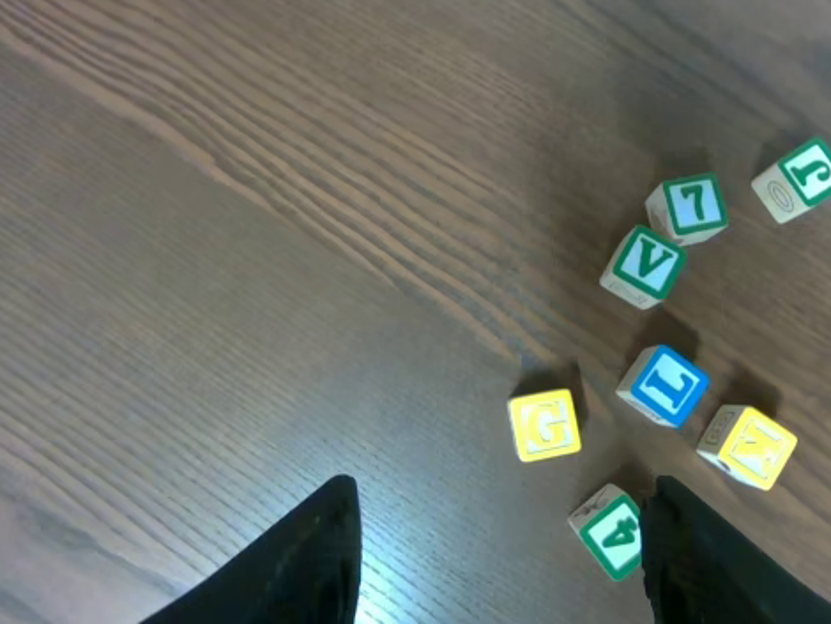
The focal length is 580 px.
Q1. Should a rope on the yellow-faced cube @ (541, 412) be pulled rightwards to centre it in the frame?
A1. No

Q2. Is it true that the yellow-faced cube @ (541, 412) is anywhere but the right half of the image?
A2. No

